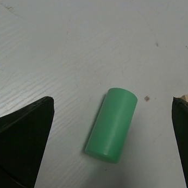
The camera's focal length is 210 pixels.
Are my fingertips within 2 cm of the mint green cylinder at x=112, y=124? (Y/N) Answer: N
